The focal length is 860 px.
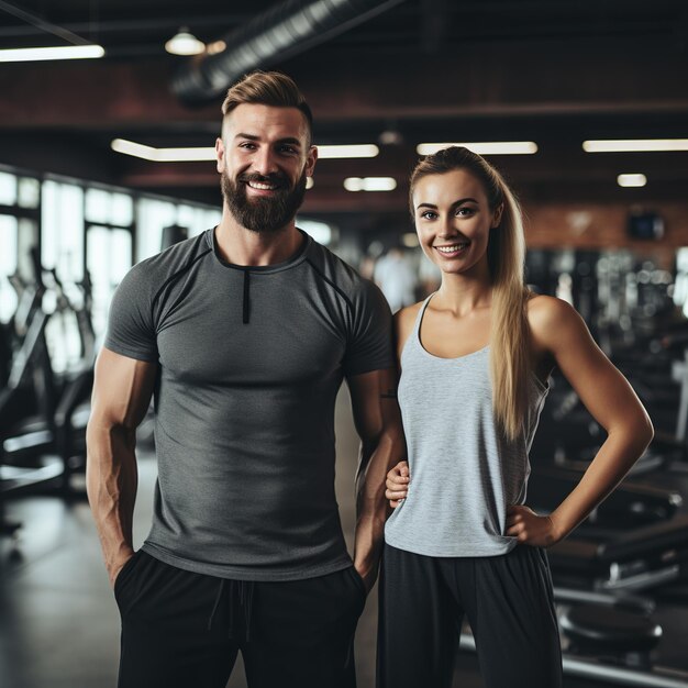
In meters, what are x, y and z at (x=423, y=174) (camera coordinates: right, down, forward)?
(0.13, -0.28, 1.43)

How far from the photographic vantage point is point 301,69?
641 cm

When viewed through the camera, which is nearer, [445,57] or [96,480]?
[96,480]

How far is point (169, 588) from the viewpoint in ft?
4.55

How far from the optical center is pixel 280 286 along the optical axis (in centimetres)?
141

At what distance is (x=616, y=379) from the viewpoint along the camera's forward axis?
4.64ft

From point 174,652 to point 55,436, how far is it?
13.4 ft

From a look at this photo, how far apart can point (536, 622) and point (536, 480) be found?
2.19 metres

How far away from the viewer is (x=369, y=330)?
1.44m

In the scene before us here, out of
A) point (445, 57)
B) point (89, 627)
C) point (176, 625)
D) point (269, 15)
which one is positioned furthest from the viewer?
point (445, 57)

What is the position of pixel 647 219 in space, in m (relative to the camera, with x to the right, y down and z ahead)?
(5.00, -2.05, 14.16)

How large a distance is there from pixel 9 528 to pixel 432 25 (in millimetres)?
3814

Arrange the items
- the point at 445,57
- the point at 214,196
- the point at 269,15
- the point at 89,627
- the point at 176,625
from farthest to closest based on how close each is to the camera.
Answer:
the point at 214,196, the point at 445,57, the point at 269,15, the point at 89,627, the point at 176,625

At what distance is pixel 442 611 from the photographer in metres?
1.39

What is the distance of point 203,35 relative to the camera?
21.2 feet

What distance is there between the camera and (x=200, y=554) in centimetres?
138

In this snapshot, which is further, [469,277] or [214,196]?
[214,196]

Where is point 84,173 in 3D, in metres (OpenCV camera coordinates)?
(-2.99, -1.97, 9.91)

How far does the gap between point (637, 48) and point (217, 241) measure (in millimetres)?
5125

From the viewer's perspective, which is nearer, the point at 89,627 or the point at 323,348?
the point at 323,348

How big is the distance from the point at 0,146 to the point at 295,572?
779 cm

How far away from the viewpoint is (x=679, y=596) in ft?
11.1

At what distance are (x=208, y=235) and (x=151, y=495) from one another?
3.62m
